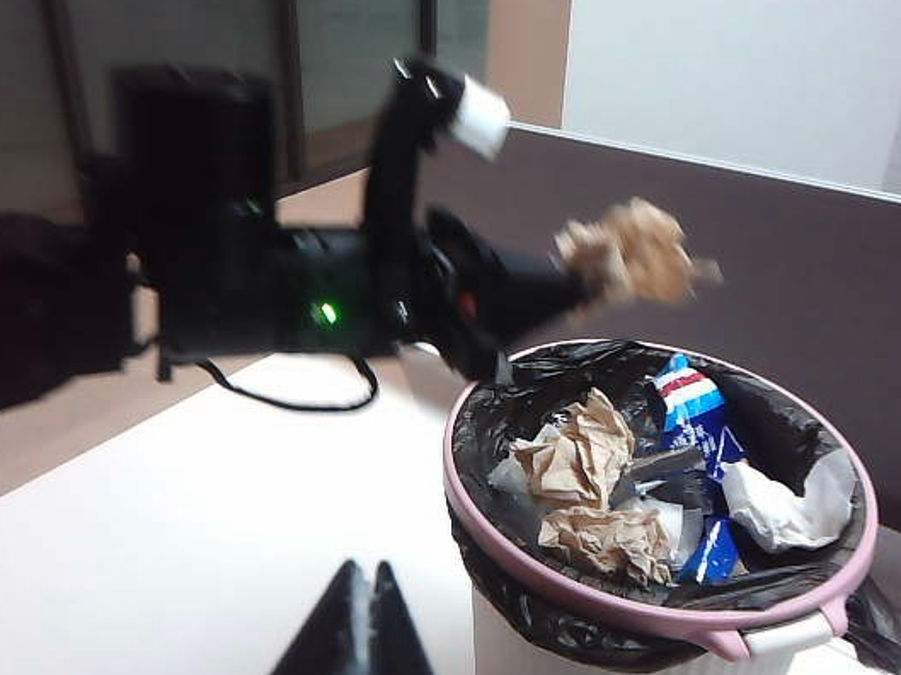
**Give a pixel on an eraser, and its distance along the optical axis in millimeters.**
not in frame

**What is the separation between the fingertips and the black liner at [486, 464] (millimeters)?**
417

